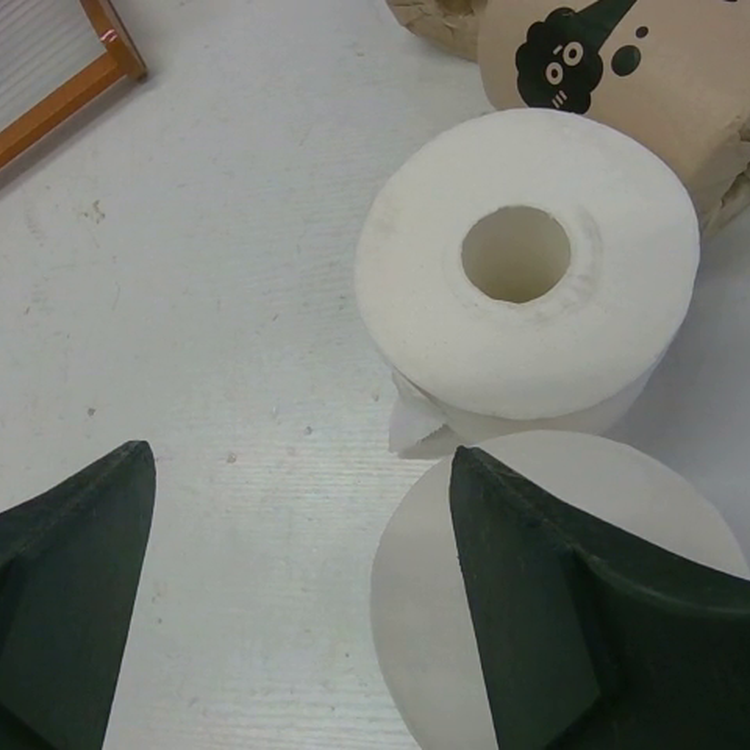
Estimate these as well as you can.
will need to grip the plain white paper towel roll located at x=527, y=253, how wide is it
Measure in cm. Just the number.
10.8
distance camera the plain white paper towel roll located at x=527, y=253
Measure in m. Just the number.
0.237
